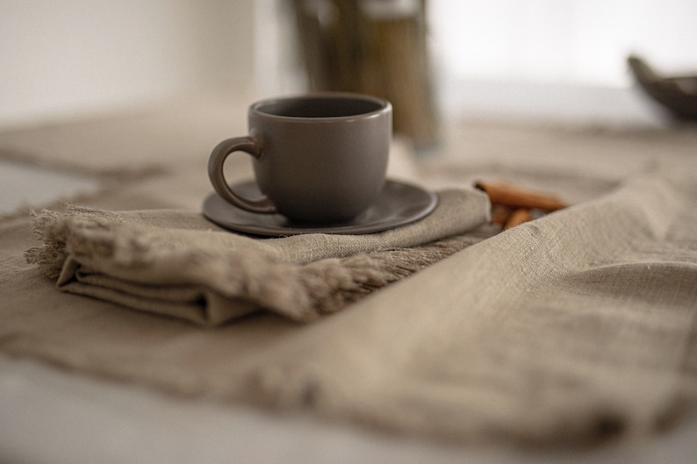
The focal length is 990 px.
distance camera to the espresso cup and saucer at pixel x=315, y=170: 0.568 m
the cinnamon stick at pixel x=519, y=196 est. width: 0.014 m
physical length of the cup rim at pixel x=321, y=96: 0.085 m
